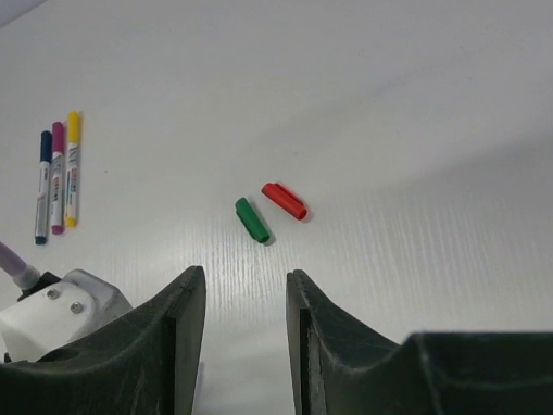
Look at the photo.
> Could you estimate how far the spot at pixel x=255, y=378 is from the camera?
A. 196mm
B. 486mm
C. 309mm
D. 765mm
C
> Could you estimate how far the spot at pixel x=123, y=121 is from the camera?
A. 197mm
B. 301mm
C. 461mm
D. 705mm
C
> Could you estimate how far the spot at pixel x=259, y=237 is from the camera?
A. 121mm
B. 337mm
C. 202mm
B
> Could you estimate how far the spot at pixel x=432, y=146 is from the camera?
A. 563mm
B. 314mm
B
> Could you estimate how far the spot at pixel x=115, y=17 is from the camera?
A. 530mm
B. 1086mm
A
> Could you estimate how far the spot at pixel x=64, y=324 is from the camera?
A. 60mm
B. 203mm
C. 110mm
B
